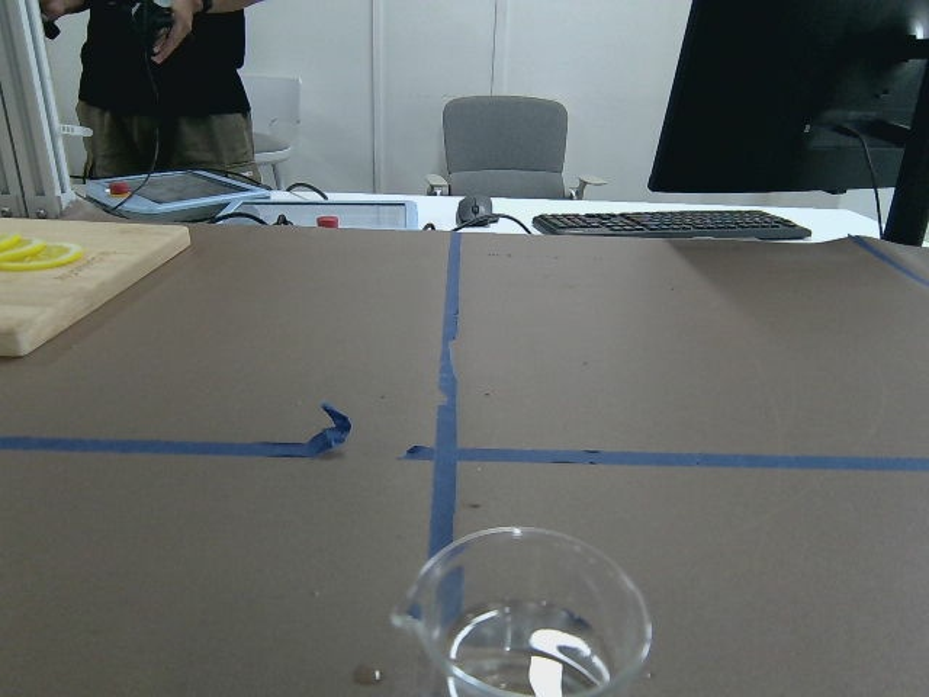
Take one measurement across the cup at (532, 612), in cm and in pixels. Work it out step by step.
True size ≈ 8.3 cm
Opposite edges: (394, 612), (646, 612)
Size in pixels = 646 - 394 = 252 px
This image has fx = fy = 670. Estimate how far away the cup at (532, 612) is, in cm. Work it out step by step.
Depth = focal length × true size / size in pixels = 670 × 8.3 / 252 = 22.1 cm
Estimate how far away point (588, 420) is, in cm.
33.8
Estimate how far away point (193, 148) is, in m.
1.569
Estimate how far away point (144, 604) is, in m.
0.217
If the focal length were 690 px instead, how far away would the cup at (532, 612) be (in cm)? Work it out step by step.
Depth = focal length × true size / size in pixels = 690 × 8.3 / 252 = 22.7 cm
